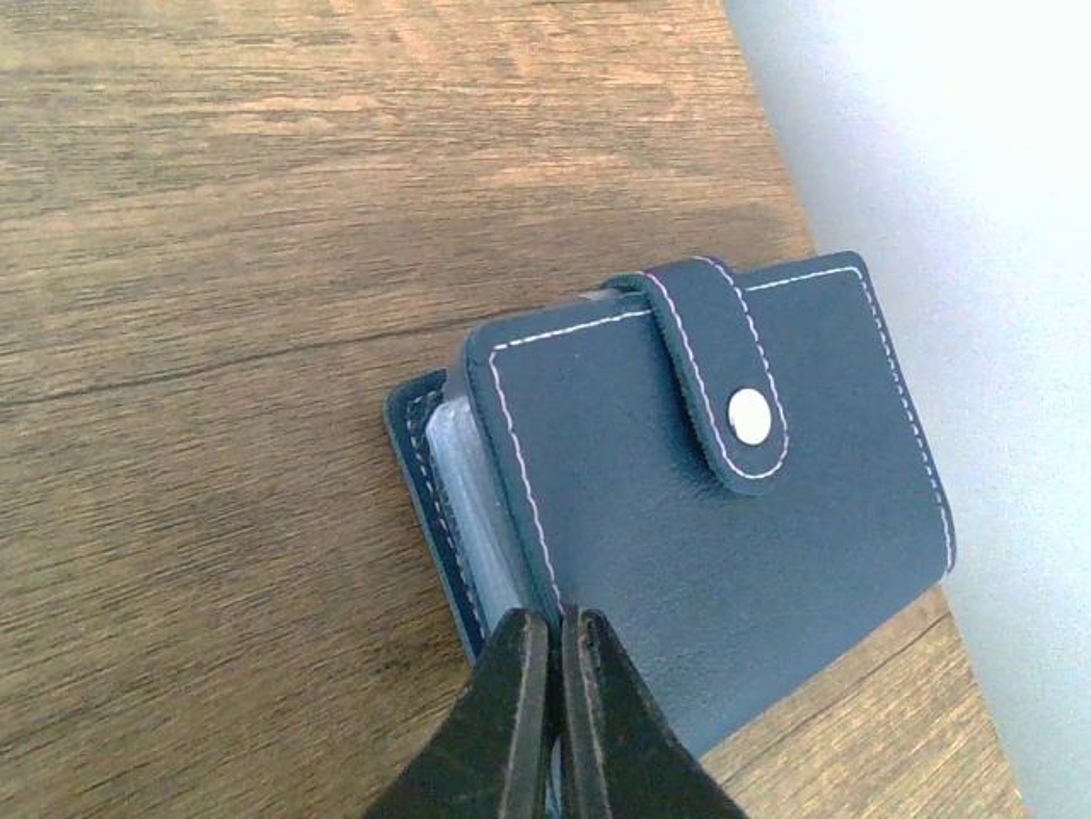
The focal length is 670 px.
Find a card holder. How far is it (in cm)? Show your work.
Position in the image: (703, 434)
Edges: (639, 274), (786, 693)
Span in pixels = sqrt((786 - 639)^2 + (693 - 274)^2) = 444 px
Actual span ≈ 6.9 cm
Distance = focal length * actual span / span in pixels = 670 * 6.9 / 444 = 10.4 cm
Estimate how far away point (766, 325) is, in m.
0.116
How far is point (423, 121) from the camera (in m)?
0.125
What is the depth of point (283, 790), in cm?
9.2
